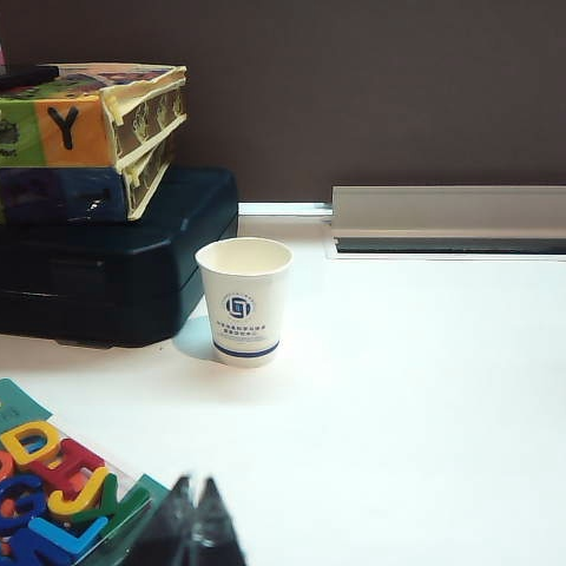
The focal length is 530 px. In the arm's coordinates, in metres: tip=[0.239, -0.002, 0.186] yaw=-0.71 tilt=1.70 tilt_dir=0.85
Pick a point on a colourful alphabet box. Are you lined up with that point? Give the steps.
Colourful alphabet box: pixel (26, 130)
Spot straight below the gripper: below the picture
Offset right in the picture ≈ -0.161 m
Offset up in the picture ≈ 0.351 m
Picture right, in the arm's axes = (cos(yaw), sin(yaw)) = (cos(-0.71), sin(-0.71)) = (0.758, -0.652)
Picture up, in the arm's axes = (-sin(yaw), cos(yaw)) = (0.652, 0.758)
Move = offset right × picture right + offset up × picture up = -0.161 × (0.758, -0.652) + 0.351 × (0.652, 0.758) = (0.107, 0.371) m
Goal = tip + move = (0.239, -0.002) + (0.107, 0.371) = (0.346, 0.369) m
Length of the move = √(0.107² + 0.371²) = 0.386 m
Lined up (within 0.02 m)? 0.386 ≥ 0.02, so no
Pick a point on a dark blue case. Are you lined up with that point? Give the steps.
Dark blue case: pixel (47, 271)
Spot straight below the gripper: below the picture
Offset right in the picture ≈ -0.156 m
Offset up in the picture ≈ 0.330 m
Picture right, in the arm's axes = (cos(yaw), sin(yaw)) = (cos(-0.71), sin(-0.71)) = (0.758, -0.652)
Picture up, in the arm's axes = (-sin(yaw), cos(yaw)) = (0.652, 0.758)
Move = offset right × picture right + offset up × picture up = -0.156 × (0.758, -0.652) + 0.330 × (0.652, 0.758) = (0.097, 0.352) m
Goal = tip + move = (0.239, -0.002) + (0.097, 0.352) = (0.336, 0.350) m
Length of the move = √(0.097² + 0.352²) = 0.365 m
Lined up (within 0.02 m)? 0.365 ≥ 0.02, so no
